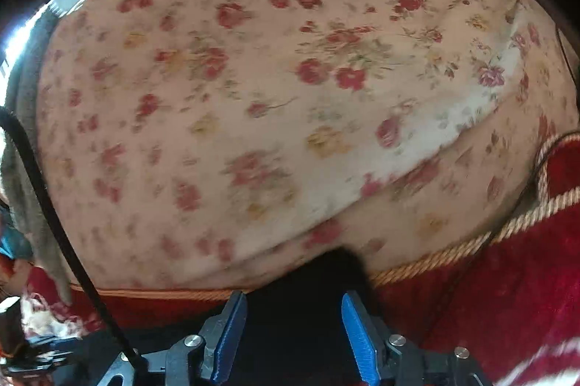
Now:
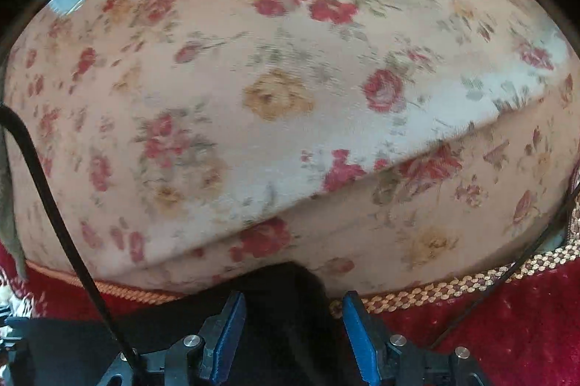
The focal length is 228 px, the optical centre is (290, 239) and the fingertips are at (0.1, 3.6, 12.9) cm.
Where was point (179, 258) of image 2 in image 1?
[262, 255]
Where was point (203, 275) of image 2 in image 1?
[281, 265]
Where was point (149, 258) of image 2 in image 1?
[235, 258]
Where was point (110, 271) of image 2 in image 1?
[192, 276]
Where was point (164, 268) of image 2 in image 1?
[245, 266]
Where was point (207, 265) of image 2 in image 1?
[285, 256]
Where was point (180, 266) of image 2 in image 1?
[263, 261]
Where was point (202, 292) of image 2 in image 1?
[272, 283]
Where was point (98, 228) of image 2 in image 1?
[182, 241]
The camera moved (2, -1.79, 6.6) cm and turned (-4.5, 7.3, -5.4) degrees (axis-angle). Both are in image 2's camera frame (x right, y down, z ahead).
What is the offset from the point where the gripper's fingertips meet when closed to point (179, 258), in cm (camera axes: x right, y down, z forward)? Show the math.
Match in image 1: (262, 255)
Lens distortion: too large to triangulate
Depth by eye ≈ 13.6 cm
Right of the camera ≈ -7.3 cm
Down from the camera ≈ 1.3 cm
From the fingertips = (right, down, depth) - fingertips = (-7.3, 1.3, 13.6) - (0.1, 3.6, 12.9) = (-7.4, -2.3, 0.7) cm
If I closed now, would that point be between the fingertips? no
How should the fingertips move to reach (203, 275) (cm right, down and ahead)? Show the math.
Match in image 1: (281, 265)
Lens distortion: too large to triangulate
Depth by eye ≈ 14.2 cm
Right of the camera ≈ -5.8 cm
Down from the camera ≈ 2.4 cm
From the fingertips = (right, down, depth) - fingertips = (-5.8, 2.4, 14.2) - (0.1, 3.6, 12.9) = (-5.9, -1.2, 1.3) cm
If I closed now, would that point be between the fingertips? no
